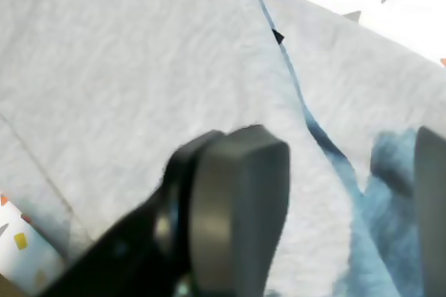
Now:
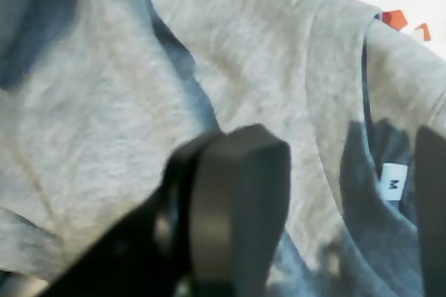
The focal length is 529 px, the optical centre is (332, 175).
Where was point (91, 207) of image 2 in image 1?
hidden
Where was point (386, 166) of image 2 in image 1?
out of view
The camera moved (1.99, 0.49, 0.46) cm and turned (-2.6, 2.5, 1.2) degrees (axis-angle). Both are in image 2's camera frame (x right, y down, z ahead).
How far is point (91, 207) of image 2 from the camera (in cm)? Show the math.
Same point in image 1: hidden, so can't triangulate
Estimated depth: about 18.9 cm
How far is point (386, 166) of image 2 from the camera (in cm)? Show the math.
Same point in image 1: out of view, so can't triangulate
Estimated depth: about 18.5 cm
